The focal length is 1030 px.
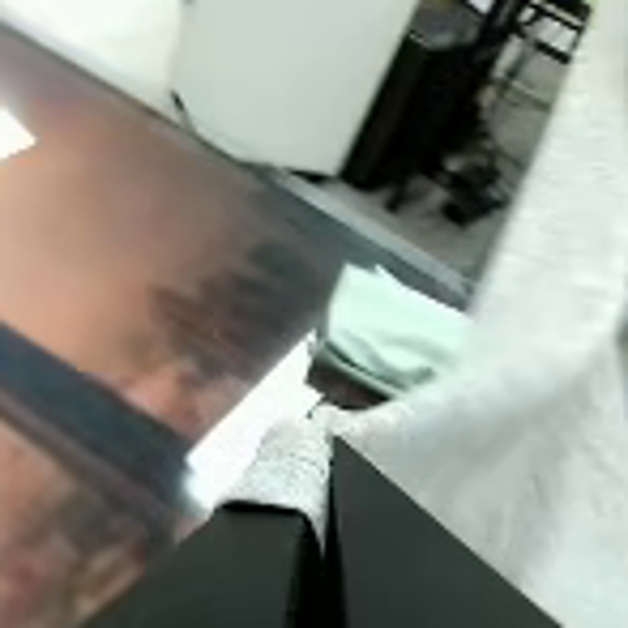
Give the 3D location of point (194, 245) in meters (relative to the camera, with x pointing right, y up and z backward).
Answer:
(-0.134, 0.077, -1.151)

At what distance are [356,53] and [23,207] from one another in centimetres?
183.1

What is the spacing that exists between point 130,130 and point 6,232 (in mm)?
309

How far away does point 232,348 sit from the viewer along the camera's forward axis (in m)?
1.034

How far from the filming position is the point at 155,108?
136.6cm

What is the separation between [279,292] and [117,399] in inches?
11.19

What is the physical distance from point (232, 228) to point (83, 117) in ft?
0.824

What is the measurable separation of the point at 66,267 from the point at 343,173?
2.038 meters

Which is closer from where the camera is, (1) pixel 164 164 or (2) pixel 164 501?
(2) pixel 164 501

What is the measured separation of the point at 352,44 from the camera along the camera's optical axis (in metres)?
2.752

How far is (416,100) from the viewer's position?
2.902m

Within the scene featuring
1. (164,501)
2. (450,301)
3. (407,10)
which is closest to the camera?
(164,501)

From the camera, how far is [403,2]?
2.709 m

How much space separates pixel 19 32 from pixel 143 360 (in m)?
0.654

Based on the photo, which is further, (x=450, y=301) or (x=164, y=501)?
(x=450, y=301)

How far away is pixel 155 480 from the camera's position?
0.855 metres

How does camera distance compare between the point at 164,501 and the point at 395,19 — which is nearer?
the point at 164,501

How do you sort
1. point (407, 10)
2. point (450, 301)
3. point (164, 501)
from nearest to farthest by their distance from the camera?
point (164, 501) → point (450, 301) → point (407, 10)

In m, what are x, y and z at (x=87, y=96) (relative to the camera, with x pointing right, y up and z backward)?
(-0.293, 0.282, -1.330)

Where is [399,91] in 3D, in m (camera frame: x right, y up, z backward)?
(0.238, 0.621, -2.868)

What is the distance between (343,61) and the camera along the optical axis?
9.104 feet

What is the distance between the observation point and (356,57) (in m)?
2.776

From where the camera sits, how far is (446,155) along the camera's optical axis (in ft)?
10.069
